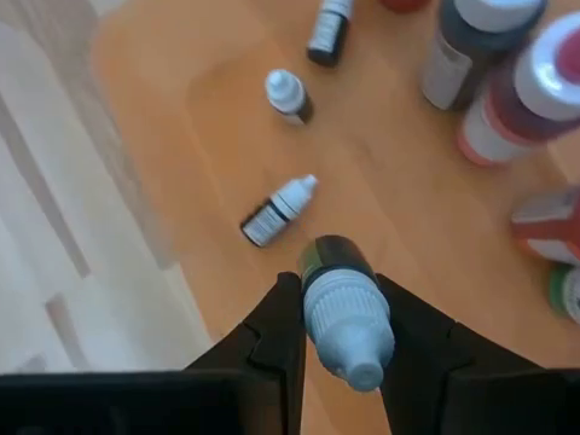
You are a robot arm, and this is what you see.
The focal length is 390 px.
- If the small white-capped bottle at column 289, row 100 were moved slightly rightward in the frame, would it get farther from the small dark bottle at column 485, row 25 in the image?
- No.
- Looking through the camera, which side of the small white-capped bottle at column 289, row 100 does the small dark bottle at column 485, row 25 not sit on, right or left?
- Left.
